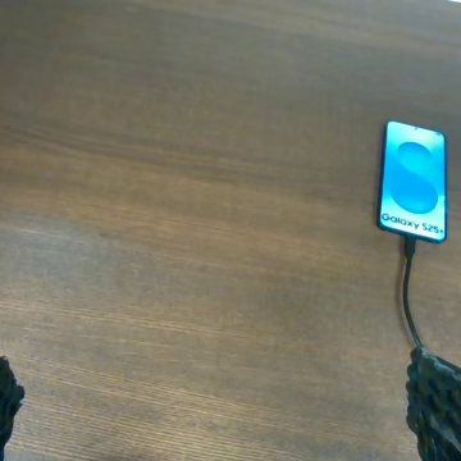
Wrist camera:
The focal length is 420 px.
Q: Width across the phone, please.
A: roughly 3.0 inches
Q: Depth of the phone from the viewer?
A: roughly 18.0 inches
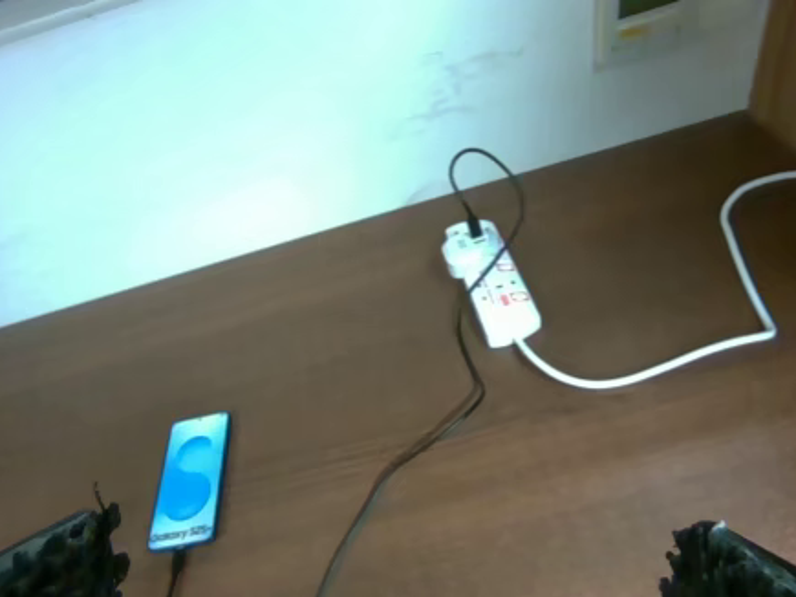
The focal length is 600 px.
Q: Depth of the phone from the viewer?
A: roughly 24.2 inches
